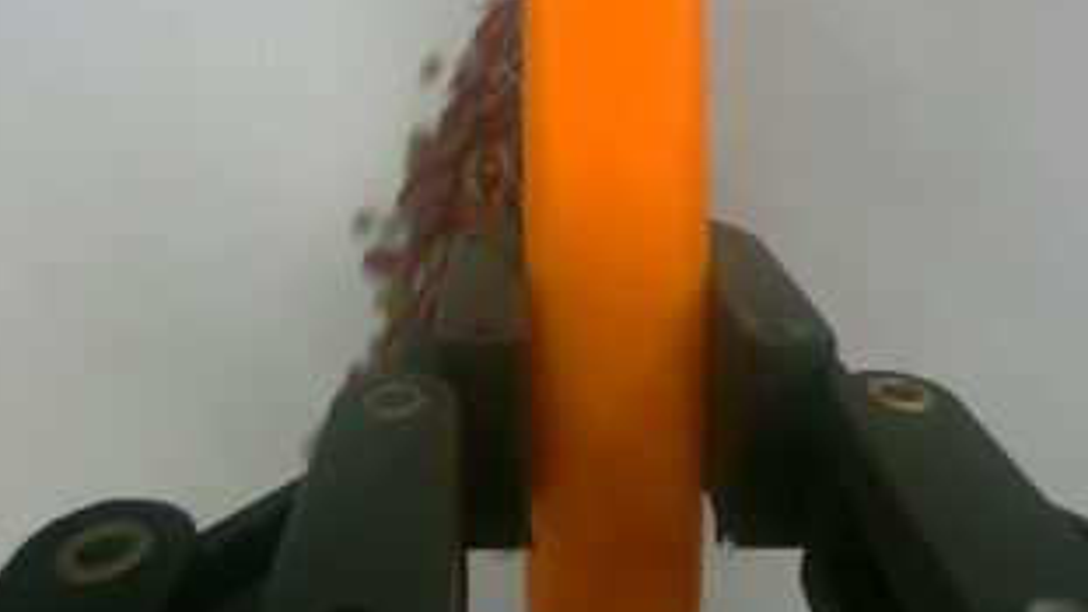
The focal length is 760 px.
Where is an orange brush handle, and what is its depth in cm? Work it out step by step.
Location: (613, 40)
Endpoints: (526, 272), (704, 272)
Span in pixels = 704 - 526 = 178 px
Actual span: about 2.1 cm
Distance from the camera = focal length * actual span / span in pixels = 760 * 2.1 / 178 = 9.0 cm
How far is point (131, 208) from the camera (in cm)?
19.5
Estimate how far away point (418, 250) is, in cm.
18.3
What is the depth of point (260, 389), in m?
0.186
